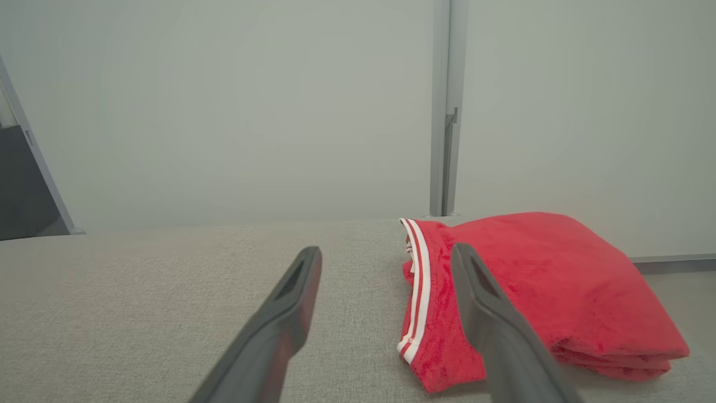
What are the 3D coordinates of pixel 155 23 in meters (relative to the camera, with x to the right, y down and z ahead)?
(-0.387, -0.340, 0.631)

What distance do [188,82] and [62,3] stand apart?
25.5cm

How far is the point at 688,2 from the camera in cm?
57.1

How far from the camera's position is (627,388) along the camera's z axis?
225 mm

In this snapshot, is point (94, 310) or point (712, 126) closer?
point (94, 310)

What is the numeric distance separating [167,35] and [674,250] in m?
1.351

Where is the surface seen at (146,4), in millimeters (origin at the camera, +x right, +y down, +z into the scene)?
(-398, -370, 617)

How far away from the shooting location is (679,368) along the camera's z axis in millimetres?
231

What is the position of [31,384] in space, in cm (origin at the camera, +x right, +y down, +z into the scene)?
(-27.0, 15.1, 27.0)

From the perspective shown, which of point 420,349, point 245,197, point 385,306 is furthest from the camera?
point 245,197

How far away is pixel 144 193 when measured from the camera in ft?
2.583

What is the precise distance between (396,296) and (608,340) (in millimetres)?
176

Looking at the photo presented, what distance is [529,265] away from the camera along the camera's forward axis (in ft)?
0.850

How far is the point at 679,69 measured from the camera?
0.625m

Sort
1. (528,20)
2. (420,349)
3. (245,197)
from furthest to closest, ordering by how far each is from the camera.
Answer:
1. (245,197)
2. (528,20)
3. (420,349)

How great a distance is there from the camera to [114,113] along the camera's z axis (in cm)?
70.5

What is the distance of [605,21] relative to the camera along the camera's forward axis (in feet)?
1.979

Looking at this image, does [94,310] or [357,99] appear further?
[357,99]

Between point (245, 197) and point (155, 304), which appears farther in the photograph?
point (245, 197)

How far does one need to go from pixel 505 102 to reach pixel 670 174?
0.476 m

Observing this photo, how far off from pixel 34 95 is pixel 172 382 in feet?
2.502

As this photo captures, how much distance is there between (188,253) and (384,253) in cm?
25.9

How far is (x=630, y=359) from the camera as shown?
0.215 meters
